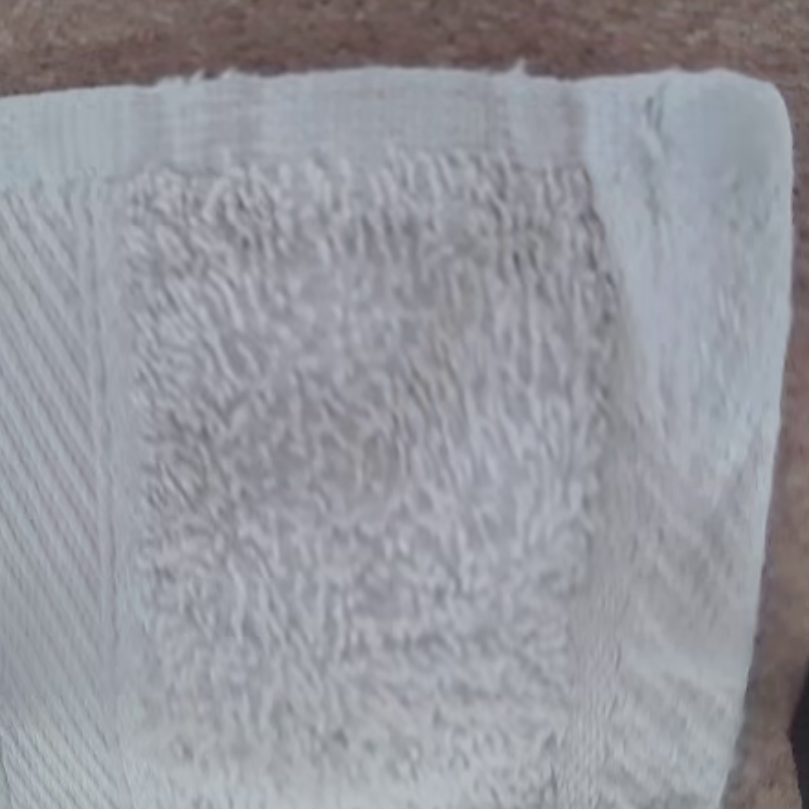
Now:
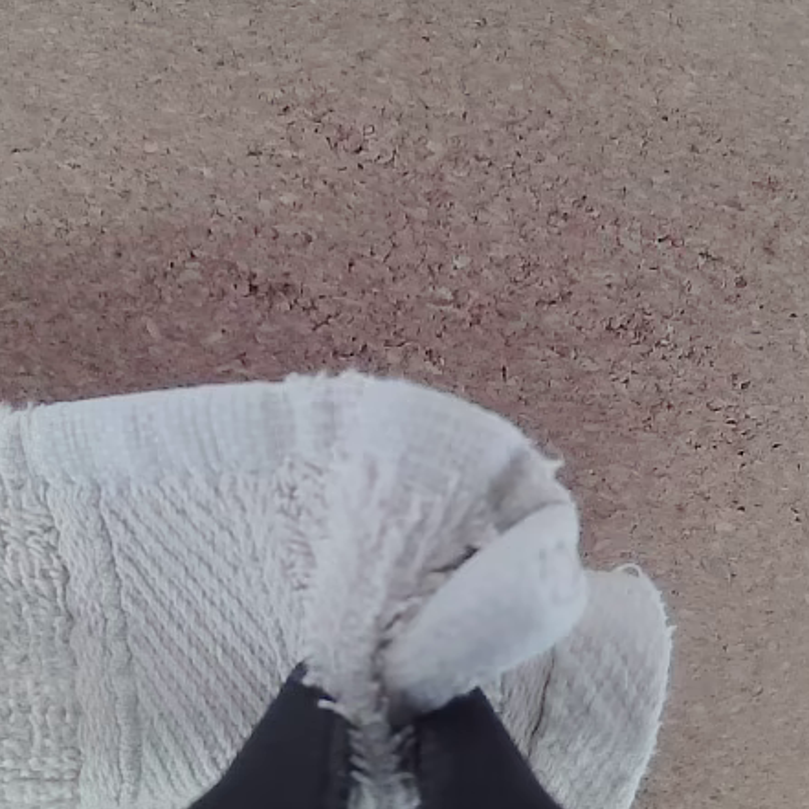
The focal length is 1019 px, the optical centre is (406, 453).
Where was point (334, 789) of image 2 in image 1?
on the gripper
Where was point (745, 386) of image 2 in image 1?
out of view
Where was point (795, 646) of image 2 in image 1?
out of view
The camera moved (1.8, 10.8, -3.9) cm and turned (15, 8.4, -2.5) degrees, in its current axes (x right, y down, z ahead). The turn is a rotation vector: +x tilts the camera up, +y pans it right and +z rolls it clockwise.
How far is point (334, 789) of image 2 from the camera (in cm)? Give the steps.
Same point in image 1: it moves with the camera, so can't triangulate
Depth ≈ 6.7 cm
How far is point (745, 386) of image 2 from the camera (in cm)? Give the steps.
Same point in image 1: out of view, so can't triangulate
Depth ≈ 14.0 cm
